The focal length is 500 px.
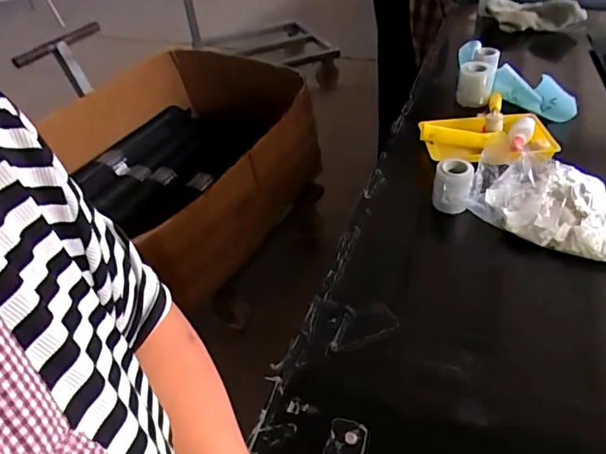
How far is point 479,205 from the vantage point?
68.5 cm

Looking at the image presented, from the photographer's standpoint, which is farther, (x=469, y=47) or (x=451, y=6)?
(x=451, y=6)

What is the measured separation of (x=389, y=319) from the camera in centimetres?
58.7

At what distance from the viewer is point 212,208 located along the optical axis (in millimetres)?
1423

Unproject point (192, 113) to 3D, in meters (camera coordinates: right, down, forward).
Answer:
(-0.470, -0.482, 2.159)

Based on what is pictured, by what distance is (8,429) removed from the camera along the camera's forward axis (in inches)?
7.83

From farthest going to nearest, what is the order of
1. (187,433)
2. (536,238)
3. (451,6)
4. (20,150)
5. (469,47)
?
(451,6) > (469,47) > (536,238) > (187,433) > (20,150)

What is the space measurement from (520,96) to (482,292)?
1.321 feet

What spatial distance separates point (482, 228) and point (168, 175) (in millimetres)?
1186

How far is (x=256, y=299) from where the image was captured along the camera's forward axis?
5.483ft

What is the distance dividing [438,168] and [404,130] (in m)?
0.20

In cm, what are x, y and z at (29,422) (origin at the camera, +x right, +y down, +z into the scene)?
(-10.9, 7.8, 20.5)

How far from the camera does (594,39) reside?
1.06 m

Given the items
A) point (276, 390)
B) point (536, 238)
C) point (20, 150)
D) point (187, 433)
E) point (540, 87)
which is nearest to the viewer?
point (20, 150)

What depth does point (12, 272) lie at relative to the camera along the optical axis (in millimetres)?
214

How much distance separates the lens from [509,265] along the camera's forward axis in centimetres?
70.9

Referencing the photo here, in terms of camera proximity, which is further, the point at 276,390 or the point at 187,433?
the point at 276,390

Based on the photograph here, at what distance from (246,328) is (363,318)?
3.735 ft

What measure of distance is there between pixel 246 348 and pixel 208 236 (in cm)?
44.9

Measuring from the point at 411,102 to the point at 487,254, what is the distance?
1.348 feet

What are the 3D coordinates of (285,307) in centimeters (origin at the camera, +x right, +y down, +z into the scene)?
(-5.7, 26.9, 168.9)

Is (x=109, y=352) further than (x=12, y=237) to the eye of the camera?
Yes

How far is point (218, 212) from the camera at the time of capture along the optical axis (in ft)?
4.65
